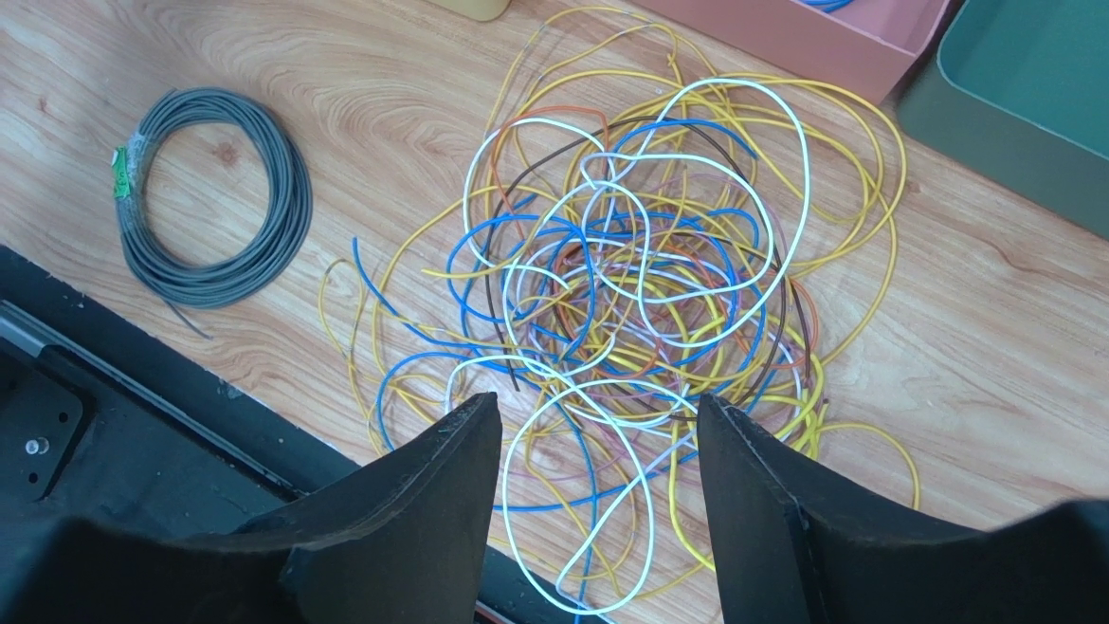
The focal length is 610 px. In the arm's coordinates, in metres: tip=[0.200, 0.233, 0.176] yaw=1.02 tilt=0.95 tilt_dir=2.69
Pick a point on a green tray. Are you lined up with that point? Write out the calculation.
Green tray: at (1059, 98)
Where the gripper would land if it went straight down: (643, 393)
Offset right in the image ≈ 0.196 m
Offset up in the image ≈ 0.136 m
Image right, in the arm's axes = (cos(yaw), sin(yaw)) = (cos(1.02), sin(1.02)) = (0.523, 0.852)
Image up, in the arm's axes = (-sin(yaw), cos(yaw)) = (-0.852, 0.523)
Move = offset right · image right + offset up · image up = 0.196 · (0.523, 0.852) + 0.136 · (-0.852, 0.523) = (-0.013, 0.238) m
New position = tip + move = (0.200, 0.233) + (-0.013, 0.238) = (0.187, 0.471) m
Distance to move = √((-0.013)² + 0.238²) = 0.238 m
Lined up (within 0.02 m)? 0.238 ≥ 0.02, so no
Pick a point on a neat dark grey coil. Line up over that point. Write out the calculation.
Neat dark grey coil: at (191, 285)
Where the gripper would land if it went straight down: (643, 393)
Offset right in the image ≈ -0.254 m
Offset up in the image ≈ 0.061 m
Image right, in the arm's axes = (cos(yaw), sin(yaw)) = (cos(1.02), sin(1.02)) = (0.523, 0.852)
Image up, in the arm's axes = (-sin(yaw), cos(yaw)) = (-0.852, 0.523)
Move = offset right · image right + offset up · image up = -0.254 · (0.523, 0.852) + 0.061 · (-0.852, 0.523) = (-0.185, -0.185) m
New position = tip + move = (0.200, 0.233) + (-0.185, -0.185) = (0.015, 0.048) m
Distance to move = √((-0.185)² + (-0.185)²) = 0.262 m
Lined up already (within 0.02 m)? 0.262 ≥ 0.02, so no
